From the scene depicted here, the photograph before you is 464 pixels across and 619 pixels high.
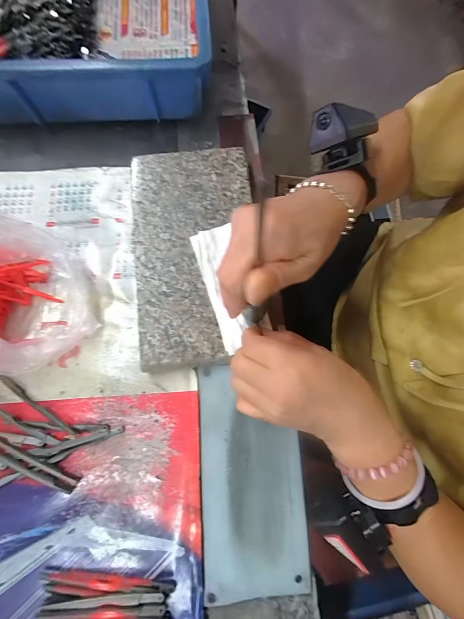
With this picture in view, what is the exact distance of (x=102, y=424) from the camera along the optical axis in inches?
10.62

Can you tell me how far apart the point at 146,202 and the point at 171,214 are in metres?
0.033

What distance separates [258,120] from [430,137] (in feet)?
3.709

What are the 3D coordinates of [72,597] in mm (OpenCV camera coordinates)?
(-134, 243, 230)

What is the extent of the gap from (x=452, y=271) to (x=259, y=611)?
343 millimetres

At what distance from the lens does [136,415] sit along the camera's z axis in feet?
0.896

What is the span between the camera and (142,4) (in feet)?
1.341

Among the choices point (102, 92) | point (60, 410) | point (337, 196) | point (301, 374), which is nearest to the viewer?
point (301, 374)

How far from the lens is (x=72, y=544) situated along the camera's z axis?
0.247m

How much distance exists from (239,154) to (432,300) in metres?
0.259

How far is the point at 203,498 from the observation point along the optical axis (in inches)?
9.95

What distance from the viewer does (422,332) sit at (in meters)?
0.272

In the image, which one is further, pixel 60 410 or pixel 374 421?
pixel 60 410

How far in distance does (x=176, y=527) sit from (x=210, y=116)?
468 millimetres

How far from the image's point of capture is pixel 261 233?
0.572 feet

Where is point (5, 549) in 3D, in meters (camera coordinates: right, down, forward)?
(-0.205, 0.217, 0.246)

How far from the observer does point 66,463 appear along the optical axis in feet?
0.854

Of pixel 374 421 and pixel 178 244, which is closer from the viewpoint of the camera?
pixel 374 421

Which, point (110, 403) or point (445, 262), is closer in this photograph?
point (445, 262)

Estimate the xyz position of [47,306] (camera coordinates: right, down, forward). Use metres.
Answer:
(-0.203, -0.004, 0.298)

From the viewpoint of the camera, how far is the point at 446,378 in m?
0.247

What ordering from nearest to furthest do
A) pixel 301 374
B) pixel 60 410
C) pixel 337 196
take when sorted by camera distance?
pixel 301 374
pixel 337 196
pixel 60 410

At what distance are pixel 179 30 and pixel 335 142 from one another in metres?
0.367
